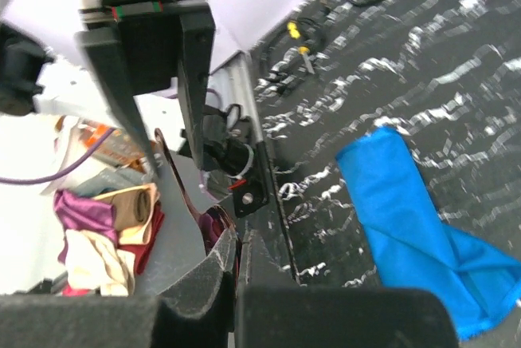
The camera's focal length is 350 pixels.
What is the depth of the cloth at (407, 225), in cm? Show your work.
Actual size ≈ 25.8 cm
Edges: (339, 154), (499, 322)
Apparent size = √((499 - 339)² + (322 - 154)²) = 232 px
Distance = focal length × actual size / apparent size = 350 × 25.8 / 232 = 38.9 cm
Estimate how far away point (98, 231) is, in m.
0.774
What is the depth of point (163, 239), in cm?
71.9
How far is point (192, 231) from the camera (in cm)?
66.5
